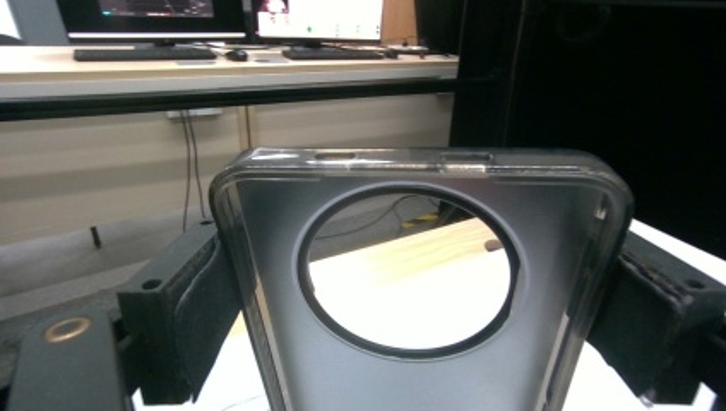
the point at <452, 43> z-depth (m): 2.028
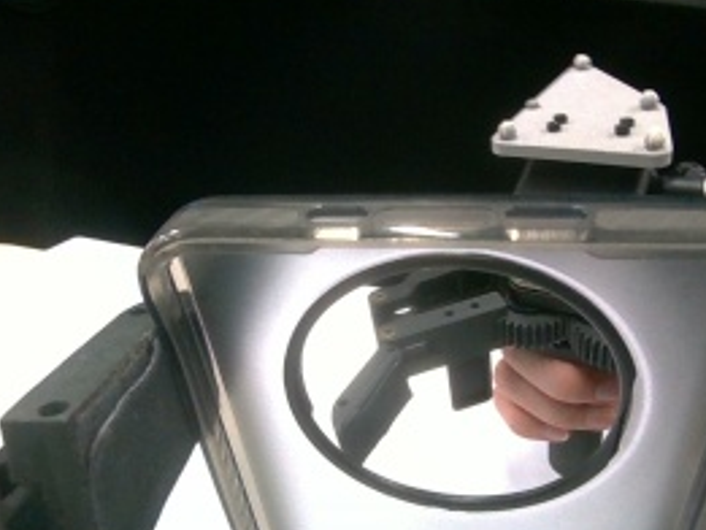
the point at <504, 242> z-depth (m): 0.069
